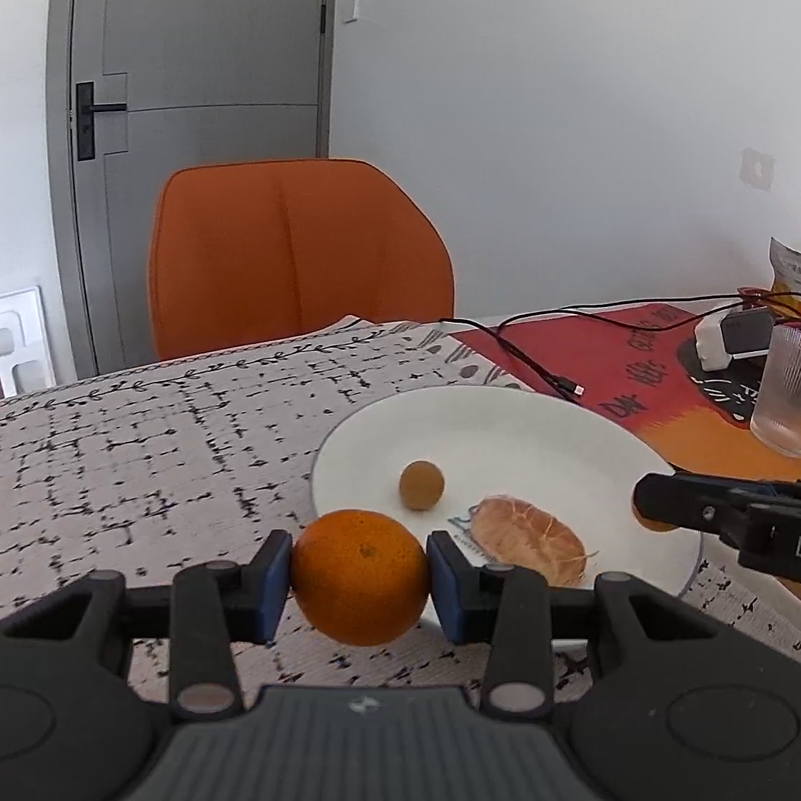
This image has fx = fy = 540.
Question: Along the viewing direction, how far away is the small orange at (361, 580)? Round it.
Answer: Relative to the camera, the small orange at (361, 580) sits at a depth of 5 inches.

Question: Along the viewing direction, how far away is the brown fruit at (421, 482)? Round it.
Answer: Relative to the camera, the brown fruit at (421, 482) sits at a depth of 11 inches.

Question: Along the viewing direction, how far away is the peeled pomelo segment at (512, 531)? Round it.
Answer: Relative to the camera, the peeled pomelo segment at (512, 531) sits at a depth of 10 inches.

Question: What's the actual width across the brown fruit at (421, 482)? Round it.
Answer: A gripper closing on the brown fruit at (421, 482) needs an opening of about 1 inch.

